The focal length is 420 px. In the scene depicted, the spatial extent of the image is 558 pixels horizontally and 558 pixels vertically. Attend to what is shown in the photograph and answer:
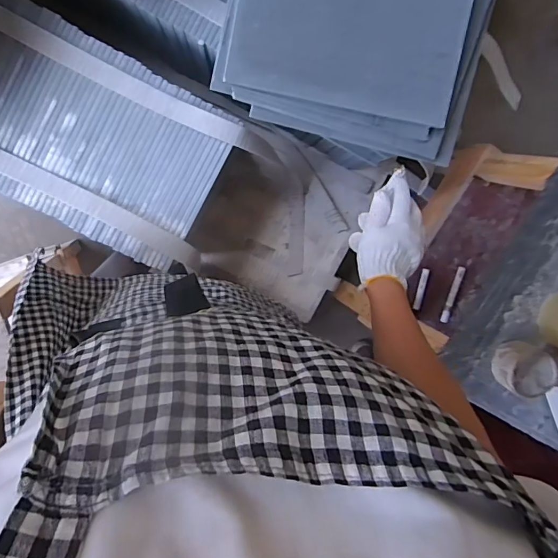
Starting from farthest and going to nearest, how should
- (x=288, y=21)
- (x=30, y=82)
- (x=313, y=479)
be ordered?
(x=30, y=82)
(x=288, y=21)
(x=313, y=479)

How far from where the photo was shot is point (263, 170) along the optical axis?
3.388 ft

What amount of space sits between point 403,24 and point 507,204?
69.9 centimetres

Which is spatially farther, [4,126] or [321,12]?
[4,126]

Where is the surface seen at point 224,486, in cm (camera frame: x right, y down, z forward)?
(-2.5, 8.3, 18.7)

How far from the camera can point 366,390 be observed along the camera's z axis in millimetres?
234

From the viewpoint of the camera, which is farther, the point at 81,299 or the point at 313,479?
the point at 81,299

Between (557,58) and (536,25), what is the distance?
13.6 cm

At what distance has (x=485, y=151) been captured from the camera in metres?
1.05

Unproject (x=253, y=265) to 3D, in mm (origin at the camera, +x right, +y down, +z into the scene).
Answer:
(-75, -42, 1087)

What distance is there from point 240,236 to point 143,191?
0.38 metres

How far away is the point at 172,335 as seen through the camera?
0.24 metres

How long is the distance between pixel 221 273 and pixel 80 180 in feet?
1.50

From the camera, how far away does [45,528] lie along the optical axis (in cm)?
15.1

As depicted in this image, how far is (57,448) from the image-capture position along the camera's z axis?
17.3 cm

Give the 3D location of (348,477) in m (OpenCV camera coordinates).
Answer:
(0.026, 0.081, 0.202)

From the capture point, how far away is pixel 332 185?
108.9cm

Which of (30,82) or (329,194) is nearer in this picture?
(30,82)

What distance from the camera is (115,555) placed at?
15.8cm

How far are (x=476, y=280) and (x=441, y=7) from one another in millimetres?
743

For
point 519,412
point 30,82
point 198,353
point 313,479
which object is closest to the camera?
point 313,479

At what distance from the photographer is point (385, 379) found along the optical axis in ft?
0.86

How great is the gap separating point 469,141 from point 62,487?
1637 millimetres
